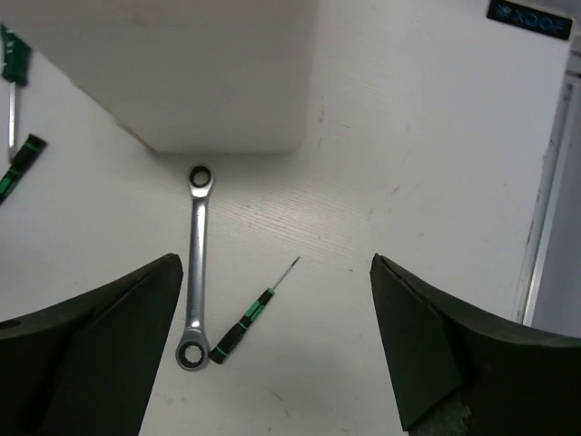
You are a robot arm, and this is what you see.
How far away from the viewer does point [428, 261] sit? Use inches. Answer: I'd say 16.3 inches.
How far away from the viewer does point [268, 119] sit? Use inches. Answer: I'd say 13.4 inches.
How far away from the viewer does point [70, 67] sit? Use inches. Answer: I'd say 9.1 inches.
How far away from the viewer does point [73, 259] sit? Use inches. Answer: I'd say 16.2 inches.
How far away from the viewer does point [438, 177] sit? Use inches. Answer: I'd say 16.8 inches.
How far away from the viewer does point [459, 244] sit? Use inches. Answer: I'd say 16.4 inches.
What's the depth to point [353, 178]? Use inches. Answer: I'd estimate 16.7 inches.
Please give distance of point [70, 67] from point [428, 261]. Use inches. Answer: They're about 15.1 inches apart.
